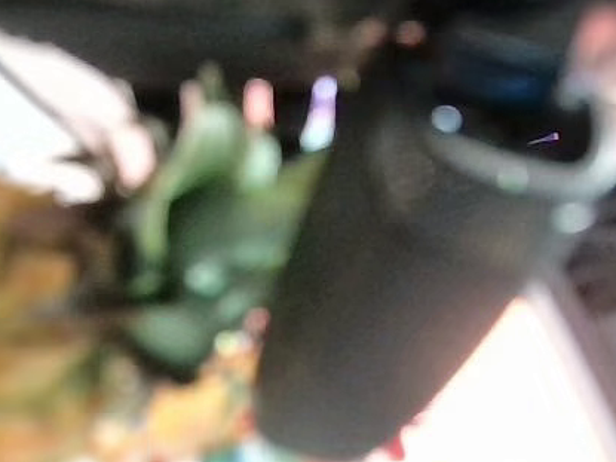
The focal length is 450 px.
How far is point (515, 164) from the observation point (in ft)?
0.150

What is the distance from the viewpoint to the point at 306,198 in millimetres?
60

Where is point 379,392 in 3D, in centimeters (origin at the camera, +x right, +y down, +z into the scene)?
(1.1, 2.6, 7.5)

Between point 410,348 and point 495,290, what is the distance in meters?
0.015

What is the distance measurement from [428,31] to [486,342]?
0.040 meters

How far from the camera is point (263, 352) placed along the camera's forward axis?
0.313 feet

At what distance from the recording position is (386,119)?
0.158 feet

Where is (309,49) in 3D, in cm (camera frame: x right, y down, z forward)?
(0.0, -2.3, 5.6)

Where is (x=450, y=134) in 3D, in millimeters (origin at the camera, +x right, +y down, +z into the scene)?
(15, -10, 48)

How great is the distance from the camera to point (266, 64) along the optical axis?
0.195ft

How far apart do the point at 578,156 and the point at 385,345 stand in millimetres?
32

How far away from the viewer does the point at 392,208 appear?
0.049 meters

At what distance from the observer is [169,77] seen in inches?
2.46

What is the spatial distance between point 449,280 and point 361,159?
0.017 metres

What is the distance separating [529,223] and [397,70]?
2.1 cm

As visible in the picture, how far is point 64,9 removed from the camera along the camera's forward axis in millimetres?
49

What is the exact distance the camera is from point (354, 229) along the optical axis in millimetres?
54
